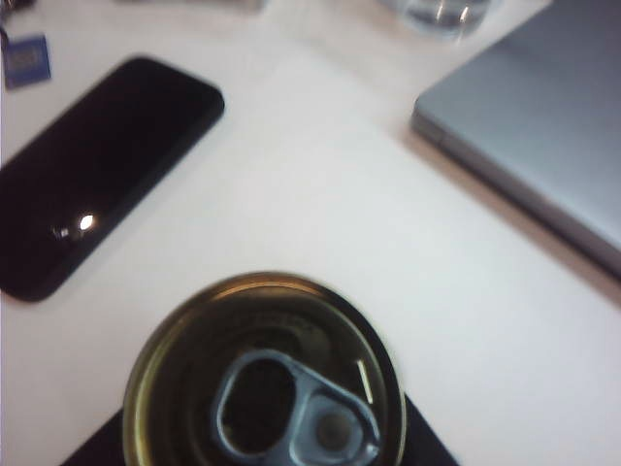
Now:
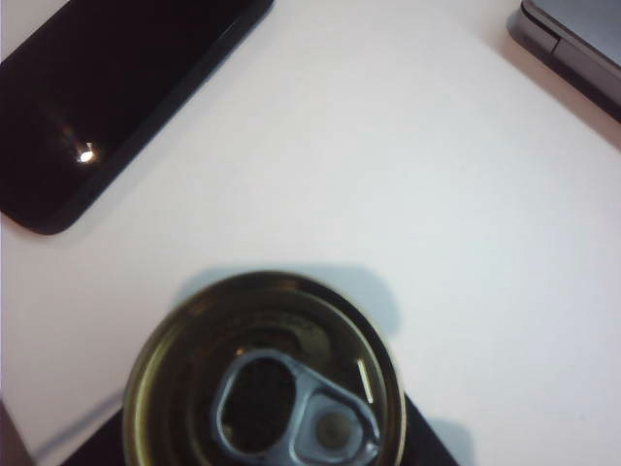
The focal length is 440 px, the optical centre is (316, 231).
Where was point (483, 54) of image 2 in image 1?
[390, 145]
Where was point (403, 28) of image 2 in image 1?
[328, 126]
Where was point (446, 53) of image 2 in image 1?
[361, 145]
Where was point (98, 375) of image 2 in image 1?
[72, 415]
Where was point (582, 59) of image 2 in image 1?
[461, 148]
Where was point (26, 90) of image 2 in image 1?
[23, 185]
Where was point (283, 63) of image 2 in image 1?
[232, 156]
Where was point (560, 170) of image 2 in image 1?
[448, 234]
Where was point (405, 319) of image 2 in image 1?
hidden
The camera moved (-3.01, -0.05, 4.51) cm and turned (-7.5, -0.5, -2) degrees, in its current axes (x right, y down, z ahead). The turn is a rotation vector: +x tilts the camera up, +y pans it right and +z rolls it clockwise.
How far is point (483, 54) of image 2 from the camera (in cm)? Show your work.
Same point in image 1: (390, 145)
Lens distortion: small
Corrected for the turn = (390, 145) rotated by (7.5, 0.5, 2) degrees = (401, 86)
Disparity in x = 401 - 483 = -82 px
Pixels from centre = 401 - 316 = 85 px
Depth = (focal length * move right - pixels from centre * move ahead) / disparity = (440 * (-3.01) - 85 * 4.51) / (-82) = (-1324.4 - 383.35) / (-82) = -1707.75 / (-82) = 20.8 cm
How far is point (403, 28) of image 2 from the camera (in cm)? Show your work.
Same point in image 1: (328, 126)
Lens distortion: small
Corrected for the turn = (328, 126) rotated by (7.5, 0.5, 2) degrees = (337, 63)
Disparity in x = 337 - 403 = -66 px
Pixels from centre = 337 - 316 = 21 px
Depth = (focal length * move right - pixels from centre * move ahead) / disparity = (440 * (-3.01) - 21 * 4.51) / (-66) = (-1324.4 - 94.71) / (-66) = -1419.11 / (-66) = 21.5 cm
